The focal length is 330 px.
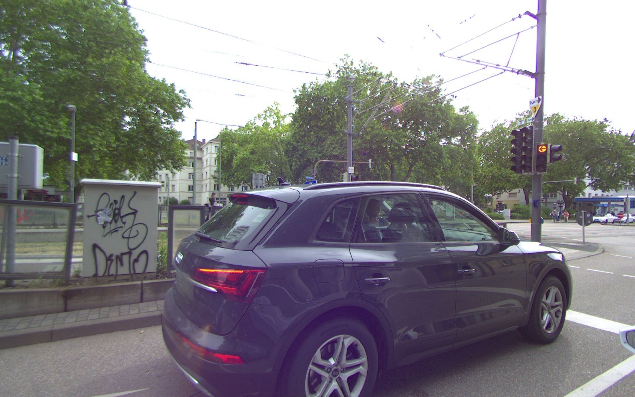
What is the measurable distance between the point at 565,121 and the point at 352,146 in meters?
44.5

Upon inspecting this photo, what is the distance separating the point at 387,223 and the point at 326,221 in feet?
3.24

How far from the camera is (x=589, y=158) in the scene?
6819 centimetres

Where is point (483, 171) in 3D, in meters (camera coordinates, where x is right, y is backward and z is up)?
(36.78, -73.17, 6.39)

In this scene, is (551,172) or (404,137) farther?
(551,172)

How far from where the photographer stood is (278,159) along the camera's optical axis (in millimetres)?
55405

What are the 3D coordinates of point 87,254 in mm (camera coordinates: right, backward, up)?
(-2797, -3921, -617)

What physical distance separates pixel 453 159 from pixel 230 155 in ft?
134

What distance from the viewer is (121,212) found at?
4142 millimetres

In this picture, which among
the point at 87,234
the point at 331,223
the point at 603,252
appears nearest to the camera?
the point at 331,223

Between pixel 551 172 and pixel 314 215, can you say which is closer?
pixel 314 215

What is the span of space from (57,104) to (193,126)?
10.5 metres

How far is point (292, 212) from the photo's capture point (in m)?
2.23

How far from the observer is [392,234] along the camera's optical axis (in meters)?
3.13

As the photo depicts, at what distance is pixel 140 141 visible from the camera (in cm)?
3286

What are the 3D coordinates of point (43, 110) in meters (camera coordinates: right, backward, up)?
(-18.77, -22.11, 5.93)

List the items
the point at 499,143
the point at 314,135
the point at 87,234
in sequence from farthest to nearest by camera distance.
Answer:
the point at 499,143 → the point at 314,135 → the point at 87,234

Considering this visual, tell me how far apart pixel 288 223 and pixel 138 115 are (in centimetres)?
3475

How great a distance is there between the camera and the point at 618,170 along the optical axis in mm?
58215

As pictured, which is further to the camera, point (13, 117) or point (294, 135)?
point (294, 135)

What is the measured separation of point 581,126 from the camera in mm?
58272

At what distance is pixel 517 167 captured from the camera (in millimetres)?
9936

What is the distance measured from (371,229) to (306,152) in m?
41.7
